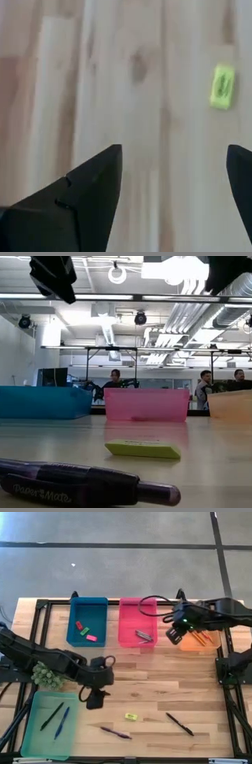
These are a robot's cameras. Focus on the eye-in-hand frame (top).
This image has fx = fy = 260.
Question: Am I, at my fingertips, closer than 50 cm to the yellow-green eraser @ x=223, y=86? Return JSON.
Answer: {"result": true}

